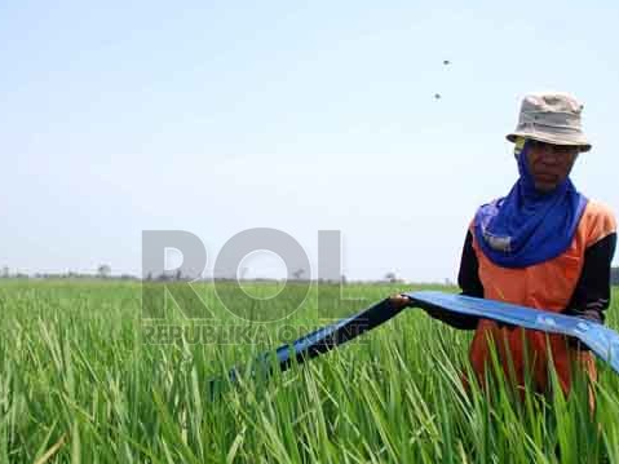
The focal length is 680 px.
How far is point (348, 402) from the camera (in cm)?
158.4
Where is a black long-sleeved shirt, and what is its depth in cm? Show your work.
Pixel: (580, 297)
Edges: (430, 312), (610, 278)
Apparent size = sqrt((610 - 430)^2 + (312 - 278)^2) = 183 px
Actual size ≈ 54.2 cm
Distance = focal length * actual size / apparent size = 680 * 54.2 / 183 = 201.4 cm
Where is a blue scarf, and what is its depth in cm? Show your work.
Pixel: (529, 221)
Edges: (482, 250), (578, 191)
Apparent size = sqrt((578 - 482)^2 + (250 - 191)^2) = 113 px
Actual size ≈ 33.8 cm
Distance = focal length * actual size / apparent size = 680 * 33.8 / 113 = 203.4 cm
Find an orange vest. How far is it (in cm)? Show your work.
Pixel: (538, 296)
Edges: (509, 381), (589, 200)
Apparent size = sqrt((589 - 509)^2 + (381 - 200)^2) = 198 px
Actual size ≈ 59.1 cm
Distance = focal length * actual size / apparent size = 680 * 59.1 / 198 = 203.0 cm
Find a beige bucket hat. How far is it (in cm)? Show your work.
Pixel: (552, 120)
Edges: (520, 111), (582, 127)
Apparent size = sqrt((582 - 520)^2 + (127 - 111)^2) = 64 px
Actual size ≈ 18.4 cm
Distance = focal length * actual size / apparent size = 680 * 18.4 / 64 = 195.5 cm
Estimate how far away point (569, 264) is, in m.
2.004
